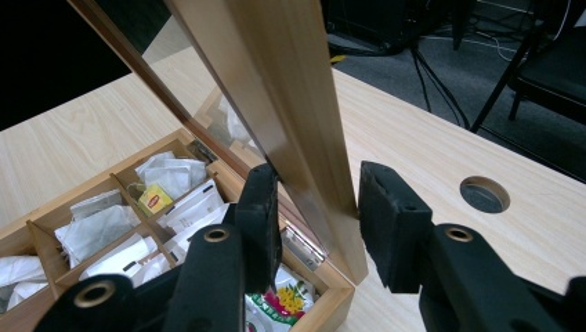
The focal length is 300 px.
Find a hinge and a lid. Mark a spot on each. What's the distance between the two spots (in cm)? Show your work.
Hinge: at (304, 249), depth ≈ 21.7 cm
Lid: at (257, 39), depth ≈ 4.8 cm
Difference across the image ≈ 8.2 cm
Depth difference = 21.7 − 4.8 = 16.9 cm
Straight-line distance = √(difference across the image² + depth difference²) = √(8.2² + 16.9²) = 18.8 cm
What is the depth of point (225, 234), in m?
0.069
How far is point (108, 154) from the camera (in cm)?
39.8
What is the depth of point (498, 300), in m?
0.050
